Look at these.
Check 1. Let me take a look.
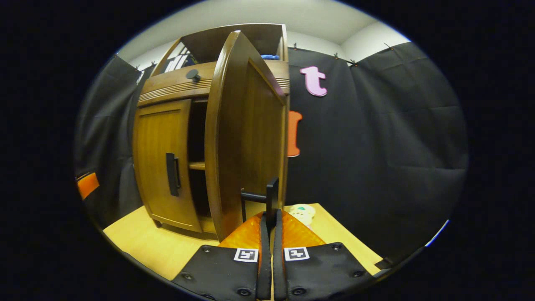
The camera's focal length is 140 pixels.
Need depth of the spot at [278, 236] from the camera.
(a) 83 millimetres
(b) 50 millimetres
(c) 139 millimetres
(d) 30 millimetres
(a)
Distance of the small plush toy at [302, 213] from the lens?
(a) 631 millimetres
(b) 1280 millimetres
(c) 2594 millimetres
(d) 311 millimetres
(a)
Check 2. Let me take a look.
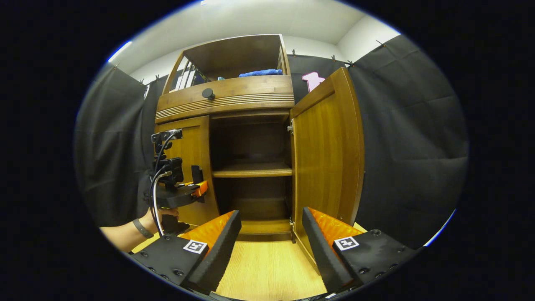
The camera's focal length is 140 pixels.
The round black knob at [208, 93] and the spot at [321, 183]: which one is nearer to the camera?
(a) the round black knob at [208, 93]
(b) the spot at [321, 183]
(b)
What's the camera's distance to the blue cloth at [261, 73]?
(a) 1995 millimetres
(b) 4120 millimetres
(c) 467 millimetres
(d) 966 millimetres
(c)
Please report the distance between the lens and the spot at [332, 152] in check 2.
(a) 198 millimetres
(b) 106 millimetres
(a)
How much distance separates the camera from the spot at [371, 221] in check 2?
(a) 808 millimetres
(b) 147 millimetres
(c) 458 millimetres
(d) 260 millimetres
(a)
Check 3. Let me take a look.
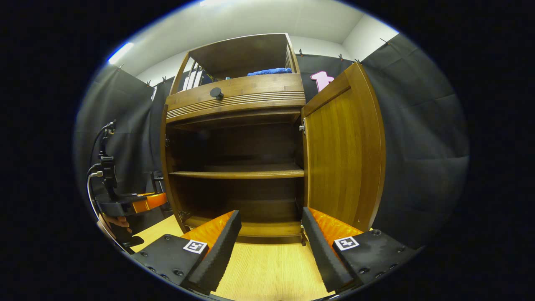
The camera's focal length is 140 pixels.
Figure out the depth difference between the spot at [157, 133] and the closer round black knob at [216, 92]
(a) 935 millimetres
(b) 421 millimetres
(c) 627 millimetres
(c)
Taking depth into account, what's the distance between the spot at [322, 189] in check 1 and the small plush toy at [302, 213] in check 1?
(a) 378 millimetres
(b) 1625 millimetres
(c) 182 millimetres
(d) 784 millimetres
(a)
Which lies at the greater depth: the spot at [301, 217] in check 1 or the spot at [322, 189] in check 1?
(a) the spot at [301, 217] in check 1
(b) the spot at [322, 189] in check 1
(b)
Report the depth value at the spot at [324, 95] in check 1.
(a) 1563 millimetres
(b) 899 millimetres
(b)
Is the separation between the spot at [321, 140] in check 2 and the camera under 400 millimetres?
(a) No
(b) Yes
(b)
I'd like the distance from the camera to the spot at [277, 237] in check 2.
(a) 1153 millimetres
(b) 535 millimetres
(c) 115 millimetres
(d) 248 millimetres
(b)
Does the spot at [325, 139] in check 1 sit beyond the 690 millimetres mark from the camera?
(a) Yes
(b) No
(a)
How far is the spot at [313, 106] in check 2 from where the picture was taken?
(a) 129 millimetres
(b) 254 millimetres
(b)
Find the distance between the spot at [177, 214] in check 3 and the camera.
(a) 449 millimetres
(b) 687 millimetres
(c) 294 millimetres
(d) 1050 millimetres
(a)
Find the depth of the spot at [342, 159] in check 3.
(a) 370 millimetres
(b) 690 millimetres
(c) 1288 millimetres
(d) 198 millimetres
(d)
